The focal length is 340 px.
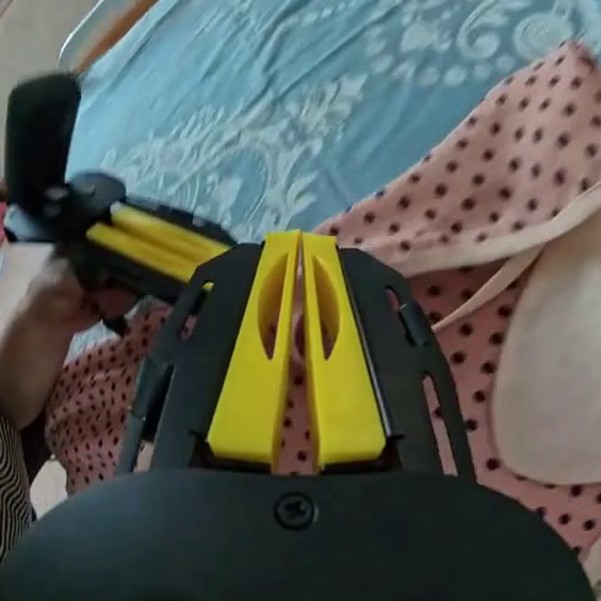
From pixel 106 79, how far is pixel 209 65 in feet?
1.302

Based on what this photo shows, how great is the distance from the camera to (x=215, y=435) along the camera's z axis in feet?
0.214

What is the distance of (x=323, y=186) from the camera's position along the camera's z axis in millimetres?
282

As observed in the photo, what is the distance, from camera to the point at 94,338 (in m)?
0.404

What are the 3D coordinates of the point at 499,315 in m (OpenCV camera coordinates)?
(0.124, 0.013, 0.196)

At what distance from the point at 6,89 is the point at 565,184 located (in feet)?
13.036

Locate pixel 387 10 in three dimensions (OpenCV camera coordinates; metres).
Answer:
(0.097, -0.306, 0.276)

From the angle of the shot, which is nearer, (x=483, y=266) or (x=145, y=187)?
(x=483, y=266)

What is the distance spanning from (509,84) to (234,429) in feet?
0.870

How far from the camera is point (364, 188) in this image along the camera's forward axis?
262mm

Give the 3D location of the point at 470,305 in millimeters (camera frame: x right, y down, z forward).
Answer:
(105, 5, 199)

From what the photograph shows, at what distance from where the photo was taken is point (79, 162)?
55.1 centimetres

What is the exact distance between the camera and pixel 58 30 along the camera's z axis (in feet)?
6.321

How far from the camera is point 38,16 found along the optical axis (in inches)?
68.27

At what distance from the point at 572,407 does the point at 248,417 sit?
19.5 centimetres

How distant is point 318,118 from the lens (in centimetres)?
29.6

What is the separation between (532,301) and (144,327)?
337mm

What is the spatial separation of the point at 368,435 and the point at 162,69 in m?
0.639

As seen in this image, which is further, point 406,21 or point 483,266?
point 406,21

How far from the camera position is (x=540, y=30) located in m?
0.193

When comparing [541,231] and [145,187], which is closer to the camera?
[541,231]

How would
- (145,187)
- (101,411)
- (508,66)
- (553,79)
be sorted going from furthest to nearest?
(145,187)
(101,411)
(508,66)
(553,79)

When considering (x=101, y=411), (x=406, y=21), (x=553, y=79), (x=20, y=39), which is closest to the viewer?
(x=553, y=79)
